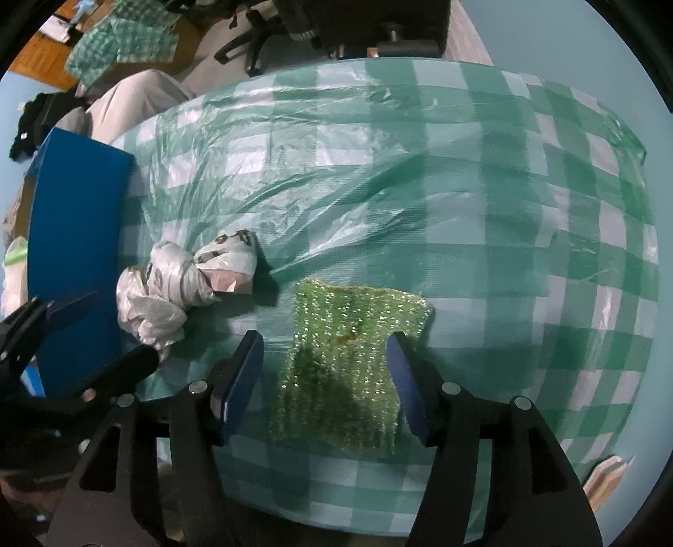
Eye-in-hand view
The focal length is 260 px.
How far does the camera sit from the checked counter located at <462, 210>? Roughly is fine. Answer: Seen from the camera, the checked counter located at <462, 210> lies at a depth of 12 cm.
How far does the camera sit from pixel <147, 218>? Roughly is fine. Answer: The distance between the lens and pixel <147, 218> is 19 cm.
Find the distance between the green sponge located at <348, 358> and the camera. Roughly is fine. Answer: The depth of the green sponge located at <348, 358> is 14 cm.
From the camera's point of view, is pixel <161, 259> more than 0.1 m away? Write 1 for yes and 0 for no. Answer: 1
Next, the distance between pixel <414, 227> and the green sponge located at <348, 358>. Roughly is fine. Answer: As the crow flies, pixel <414, 227> to the green sponge located at <348, 358> is 8 cm.
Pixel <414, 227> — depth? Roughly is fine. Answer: The range from the camera to pixel <414, 227> is 13 cm.
